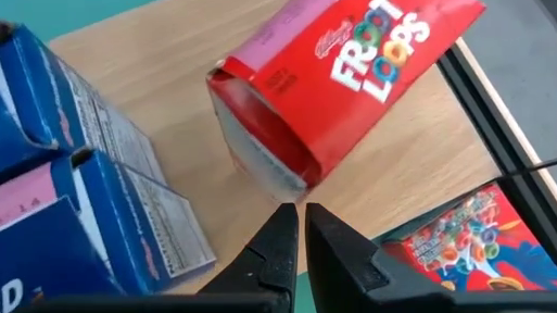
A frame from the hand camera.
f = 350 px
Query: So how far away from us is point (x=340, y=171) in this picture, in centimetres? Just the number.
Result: 21.2
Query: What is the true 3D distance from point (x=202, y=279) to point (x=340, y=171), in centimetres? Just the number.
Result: 10.0
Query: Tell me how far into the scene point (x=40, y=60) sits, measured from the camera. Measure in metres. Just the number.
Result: 0.099
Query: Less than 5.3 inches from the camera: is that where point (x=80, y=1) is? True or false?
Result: false
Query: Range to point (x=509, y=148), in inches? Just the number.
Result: 9.8
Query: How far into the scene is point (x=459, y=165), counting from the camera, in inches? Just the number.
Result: 8.5
